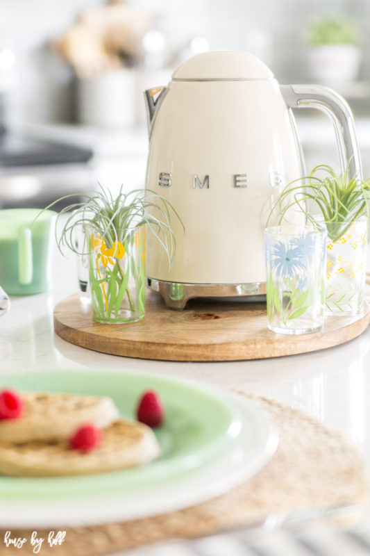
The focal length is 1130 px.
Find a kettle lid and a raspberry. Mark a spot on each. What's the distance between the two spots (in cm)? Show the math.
Kettle lid: at (222, 67), depth ≈ 105.6 cm
Raspberry: at (150, 409), depth ≈ 79.7 cm
Gap in the image plane ≈ 29.5 cm
Depth gap = 105.6 - 79.7 = 25.9 cm
Straight-line distance = √(gap in the image plane² + depth gap²) = √(29.5² + 25.9²) = 39.3 cm
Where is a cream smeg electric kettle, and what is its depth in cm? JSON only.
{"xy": [226, 169], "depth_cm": 104.5}
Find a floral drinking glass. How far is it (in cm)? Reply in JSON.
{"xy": [295, 278], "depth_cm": 97.9}
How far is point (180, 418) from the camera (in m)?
0.80
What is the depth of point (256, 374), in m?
0.95
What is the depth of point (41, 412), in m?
0.76
